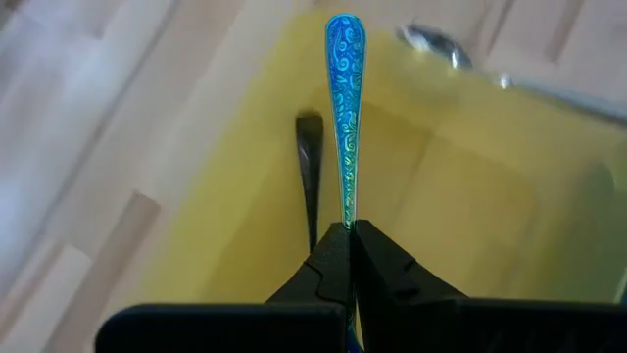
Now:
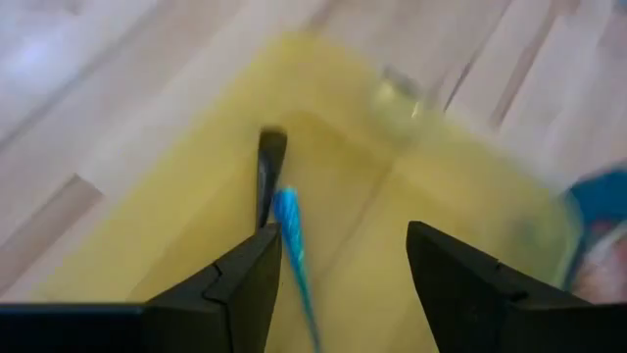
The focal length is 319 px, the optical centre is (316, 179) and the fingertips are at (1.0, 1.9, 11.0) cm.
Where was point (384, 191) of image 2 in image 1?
[428, 159]
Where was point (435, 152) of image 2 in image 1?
[478, 109]
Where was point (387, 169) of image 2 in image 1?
[428, 134]
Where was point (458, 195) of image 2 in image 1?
[509, 151]
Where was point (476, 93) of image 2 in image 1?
[523, 31]
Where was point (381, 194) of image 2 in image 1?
[425, 162]
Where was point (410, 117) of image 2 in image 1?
[446, 75]
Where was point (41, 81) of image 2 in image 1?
[96, 98]
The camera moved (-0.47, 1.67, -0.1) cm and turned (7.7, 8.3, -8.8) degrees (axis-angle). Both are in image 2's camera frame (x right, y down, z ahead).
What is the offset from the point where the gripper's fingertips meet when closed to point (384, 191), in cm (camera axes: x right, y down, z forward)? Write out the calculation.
Match in image 1: (428, 159)
Lens distortion: small
Corrected for the turn = (428, 159) rotated by (-7.7, -8.3, 8.8) degrees = (377, 215)
Shift in y = 215 − 191 = 24 px
Pixels from centre = 215 − 179 = 36 px
Depth = (focal length × move down − pixels from centre × move ahead) / shift = (319 × 1.67 − 36 × (-0.1)) / 24 = (532.73 − (-3.6)) / 24 = 536.33 / 24 = 22.3 cm
Right of the camera = (x − centre x) × depth / focal length = (384 − 316) × 22.3 / 319 = 4.8 cm
Down from the camera = (y − centre y) × depth / focal length = (191 − 179) × 22.3 / 319 = 0.8 cm
From the fingertips = (right, down, depth) − fingertips = (4.8, 0.8, 22.3) − (1.0, 1.9, 11.0) = (3.8, -1.1, 11.3) cm
Between the fingers? no
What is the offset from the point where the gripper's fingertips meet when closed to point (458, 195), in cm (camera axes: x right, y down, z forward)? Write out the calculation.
Match in image 1: (509, 151)
Lens distortion: small
Corrected for the turn = (509, 151) rotated by (-7.7, -8.3, 8.8) degrees = (450, 219)
Shift in y = 219 − 195 = 24 px
Pixels from centre = 219 − 179 = 40 px
Depth = (focal length × move down − pixels from centre × move ahead) / shift = (319 × 1.67 − 40 × (-0.1)) / 24 = (532.73 − (-4)) / 24 = 536.73 / 24 = 22.4 cm
Right of the camera = (x − centre x) × depth / focal length = (458 − 316) × 22.4 / 319 = 10.0 cm
Down from the camera = (y − centre y) × depth / focal length = (195 − 179) × 22.4 / 319 = 1.1 cm
From the fingertips = (right, down, depth) − fingertips = (10.0, 1.1, 22.4) − (1.0, 1.9, 11.0) = (9.0, -0.8, 11.4) cm
Between the fingers? no
